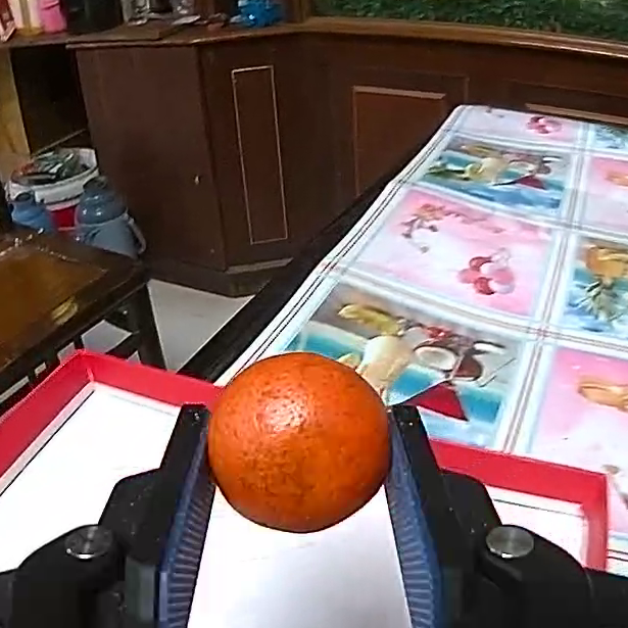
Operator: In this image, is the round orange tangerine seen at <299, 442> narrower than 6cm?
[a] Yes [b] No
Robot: [a] Yes
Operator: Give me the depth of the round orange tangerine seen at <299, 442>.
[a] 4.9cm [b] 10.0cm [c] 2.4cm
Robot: [b] 10.0cm
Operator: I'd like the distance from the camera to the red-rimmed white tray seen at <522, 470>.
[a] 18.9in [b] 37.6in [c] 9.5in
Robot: [c] 9.5in
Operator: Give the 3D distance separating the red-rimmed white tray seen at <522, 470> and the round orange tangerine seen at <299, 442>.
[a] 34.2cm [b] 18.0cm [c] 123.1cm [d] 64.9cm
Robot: [b] 18.0cm
